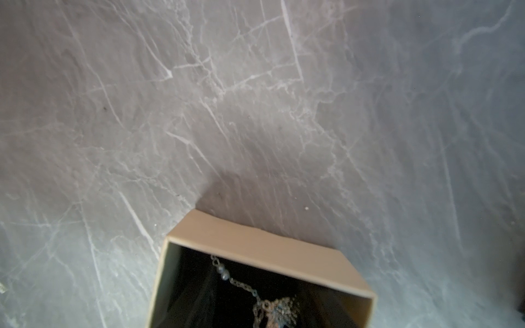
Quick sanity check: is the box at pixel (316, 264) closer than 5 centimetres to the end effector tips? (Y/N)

Y

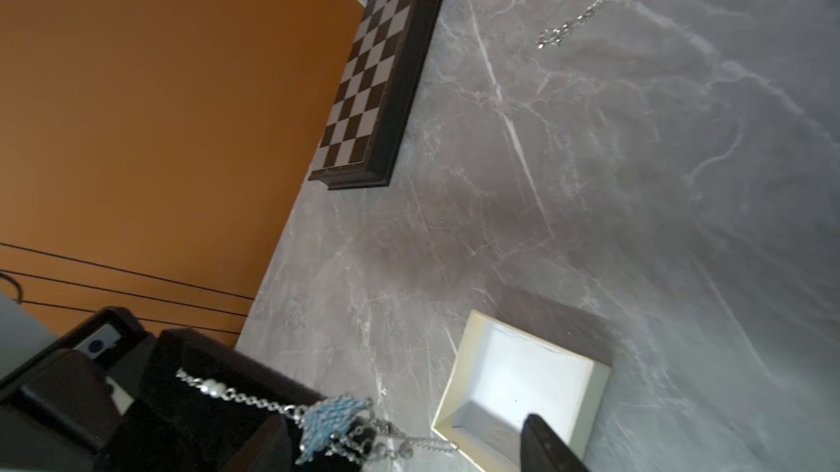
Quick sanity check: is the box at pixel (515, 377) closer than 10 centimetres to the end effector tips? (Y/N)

N

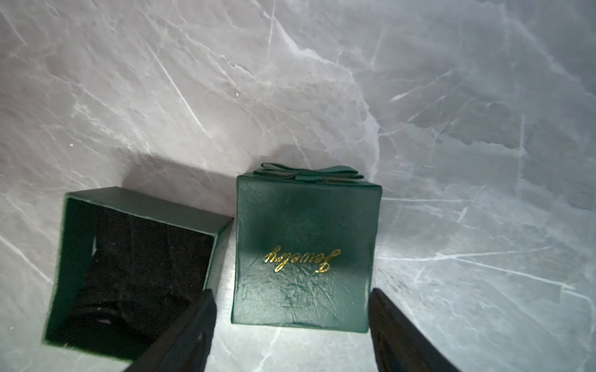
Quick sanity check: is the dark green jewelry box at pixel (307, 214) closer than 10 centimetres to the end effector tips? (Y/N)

Y

